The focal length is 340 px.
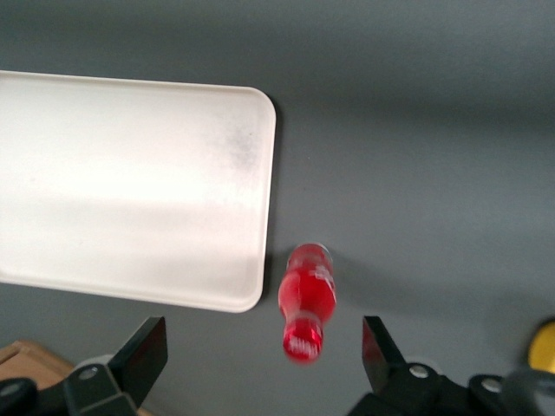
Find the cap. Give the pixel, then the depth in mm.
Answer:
(303,340), 225 mm

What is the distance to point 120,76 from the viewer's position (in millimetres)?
395

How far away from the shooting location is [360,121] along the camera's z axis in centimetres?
37.8

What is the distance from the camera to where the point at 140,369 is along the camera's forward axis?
0.118 meters

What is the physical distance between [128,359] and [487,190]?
39.5 cm

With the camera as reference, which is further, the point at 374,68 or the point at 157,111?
the point at 157,111

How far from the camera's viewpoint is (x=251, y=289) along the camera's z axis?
16.30 inches

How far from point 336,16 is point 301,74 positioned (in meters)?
0.072

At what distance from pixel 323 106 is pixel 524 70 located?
217mm

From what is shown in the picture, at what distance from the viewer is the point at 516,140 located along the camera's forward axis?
1.200 ft

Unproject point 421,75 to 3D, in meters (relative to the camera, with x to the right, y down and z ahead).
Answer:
(0.153, -0.146, 0.365)

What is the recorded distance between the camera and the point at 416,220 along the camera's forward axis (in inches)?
15.24

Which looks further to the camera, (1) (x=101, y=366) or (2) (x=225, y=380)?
(2) (x=225, y=380)

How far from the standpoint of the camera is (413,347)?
408mm

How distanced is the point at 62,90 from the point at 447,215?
48.4cm

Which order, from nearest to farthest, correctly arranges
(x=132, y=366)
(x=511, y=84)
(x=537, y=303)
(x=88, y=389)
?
1. (x=88, y=389)
2. (x=132, y=366)
3. (x=511, y=84)
4. (x=537, y=303)

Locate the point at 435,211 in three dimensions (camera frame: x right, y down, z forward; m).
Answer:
(0.178, 0.003, 0.383)

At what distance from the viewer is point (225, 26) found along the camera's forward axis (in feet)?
1.235
